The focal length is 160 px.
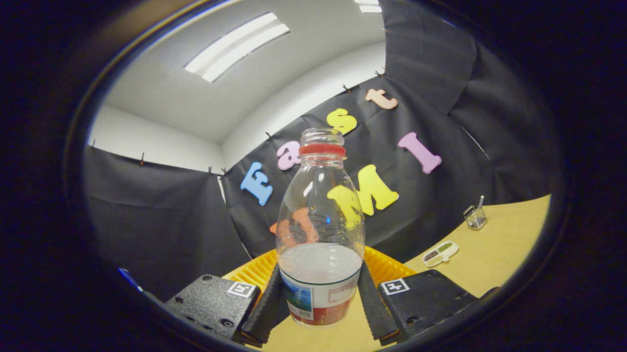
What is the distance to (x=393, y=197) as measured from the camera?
808 millimetres

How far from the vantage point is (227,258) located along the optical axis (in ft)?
2.58

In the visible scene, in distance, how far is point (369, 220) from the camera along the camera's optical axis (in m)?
0.82

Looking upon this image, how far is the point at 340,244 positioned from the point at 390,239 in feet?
2.64

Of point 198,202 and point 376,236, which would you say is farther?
point 198,202

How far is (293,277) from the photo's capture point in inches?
3.42

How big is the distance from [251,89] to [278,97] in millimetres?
354

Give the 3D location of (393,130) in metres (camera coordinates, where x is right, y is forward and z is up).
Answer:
(0.494, 0.921, 0.387)

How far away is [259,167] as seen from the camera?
120.3cm

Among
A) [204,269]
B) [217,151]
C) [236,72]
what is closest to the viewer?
[204,269]

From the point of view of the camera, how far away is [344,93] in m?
1.16

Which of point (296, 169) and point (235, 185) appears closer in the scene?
point (296, 169)

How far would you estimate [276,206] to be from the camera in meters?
1.05

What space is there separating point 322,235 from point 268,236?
1042 millimetres

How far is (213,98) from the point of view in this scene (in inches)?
50.01

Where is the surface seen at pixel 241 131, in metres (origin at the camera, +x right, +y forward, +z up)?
(-0.916, 1.674, 0.699)

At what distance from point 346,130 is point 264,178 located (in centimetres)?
71.6
